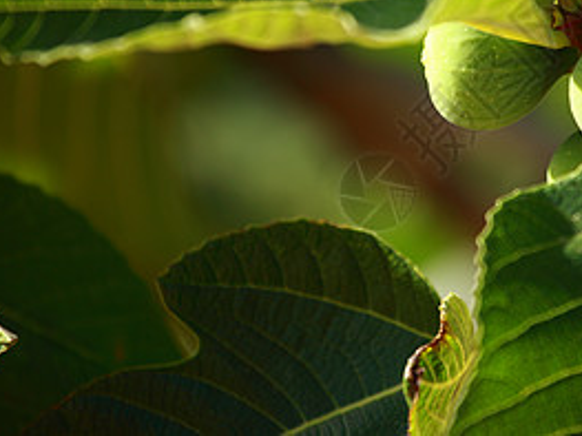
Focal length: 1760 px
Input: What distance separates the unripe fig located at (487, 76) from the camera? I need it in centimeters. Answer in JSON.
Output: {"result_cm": 43.2}
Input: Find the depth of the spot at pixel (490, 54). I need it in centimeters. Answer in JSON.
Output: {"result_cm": 43.1}
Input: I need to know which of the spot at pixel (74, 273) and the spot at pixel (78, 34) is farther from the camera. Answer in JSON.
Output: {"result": "spot at pixel (74, 273)"}
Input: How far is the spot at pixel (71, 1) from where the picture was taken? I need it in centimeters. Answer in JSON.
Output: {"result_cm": 39.0}
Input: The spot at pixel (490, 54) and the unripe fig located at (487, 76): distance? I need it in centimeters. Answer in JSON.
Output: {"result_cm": 0.5}
